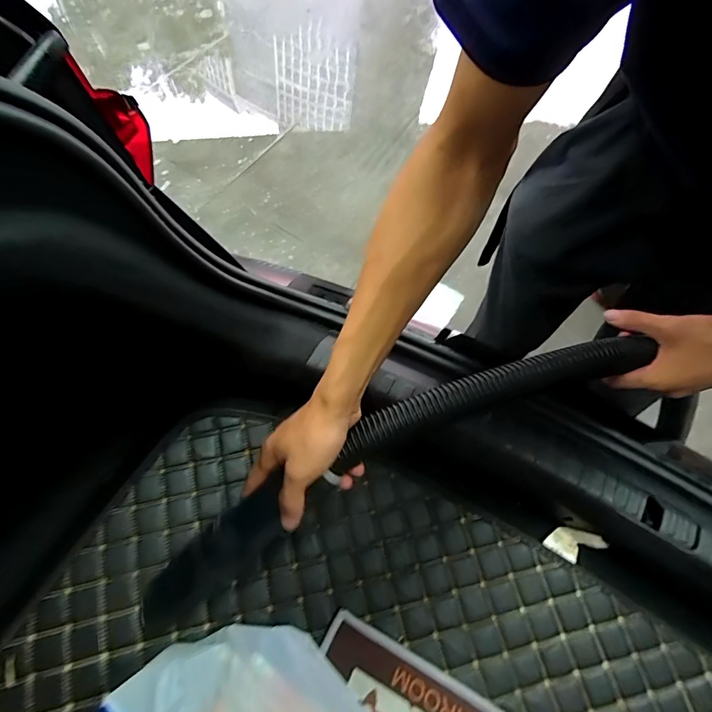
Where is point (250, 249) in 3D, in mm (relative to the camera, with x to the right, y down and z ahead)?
(-370, -373, 1379)

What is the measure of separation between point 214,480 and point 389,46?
2.47 meters

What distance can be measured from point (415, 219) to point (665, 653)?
0.57 metres

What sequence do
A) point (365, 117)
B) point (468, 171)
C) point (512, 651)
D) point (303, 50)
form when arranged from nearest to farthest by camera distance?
point (468, 171) < point (512, 651) < point (303, 50) < point (365, 117)

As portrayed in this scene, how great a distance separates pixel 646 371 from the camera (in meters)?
0.43

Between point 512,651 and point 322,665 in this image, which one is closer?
point 322,665

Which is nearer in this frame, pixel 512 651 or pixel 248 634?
pixel 248 634

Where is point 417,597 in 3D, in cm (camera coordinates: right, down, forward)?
(7.0, 28.4, 49.2)

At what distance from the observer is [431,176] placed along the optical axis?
12.17 inches

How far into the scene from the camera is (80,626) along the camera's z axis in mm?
429

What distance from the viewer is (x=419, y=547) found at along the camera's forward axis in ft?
1.70

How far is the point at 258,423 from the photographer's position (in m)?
0.54

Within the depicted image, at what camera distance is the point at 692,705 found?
0.48 meters

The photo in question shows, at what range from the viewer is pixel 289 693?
397 millimetres

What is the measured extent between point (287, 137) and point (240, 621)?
1.71 meters

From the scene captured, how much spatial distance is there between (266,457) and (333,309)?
215 mm

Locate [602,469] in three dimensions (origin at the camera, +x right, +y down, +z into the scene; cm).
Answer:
(27.3, 12.5, 47.8)

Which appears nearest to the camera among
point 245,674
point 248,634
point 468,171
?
point 468,171

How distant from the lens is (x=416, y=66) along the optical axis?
6.888 ft

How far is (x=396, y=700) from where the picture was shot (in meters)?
0.45

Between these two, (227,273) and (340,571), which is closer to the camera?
(227,273)

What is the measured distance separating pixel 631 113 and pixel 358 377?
40.8cm

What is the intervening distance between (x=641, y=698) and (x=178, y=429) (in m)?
0.61
